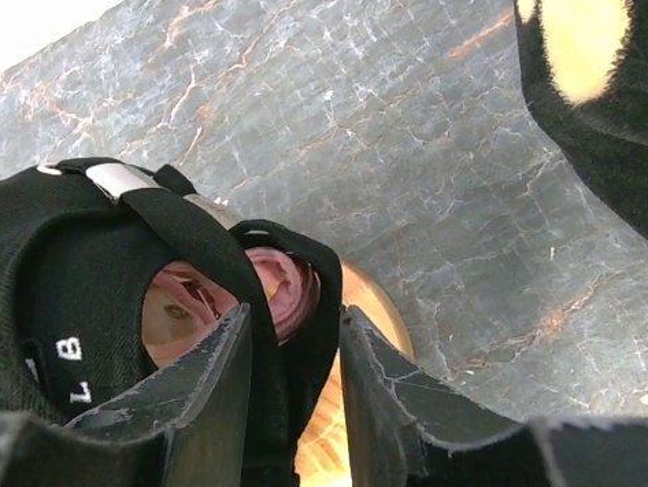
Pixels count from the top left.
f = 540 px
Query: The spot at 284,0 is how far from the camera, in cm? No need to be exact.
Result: ~39 cm.
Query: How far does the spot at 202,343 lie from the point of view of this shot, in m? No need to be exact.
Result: ~0.11 m.
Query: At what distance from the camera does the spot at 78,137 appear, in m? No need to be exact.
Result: ~0.47 m.
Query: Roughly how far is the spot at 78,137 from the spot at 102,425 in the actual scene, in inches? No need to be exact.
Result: ~18 in.
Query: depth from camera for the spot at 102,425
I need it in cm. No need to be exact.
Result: ~7 cm.
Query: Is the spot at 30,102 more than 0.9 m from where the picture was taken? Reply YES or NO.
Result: NO.
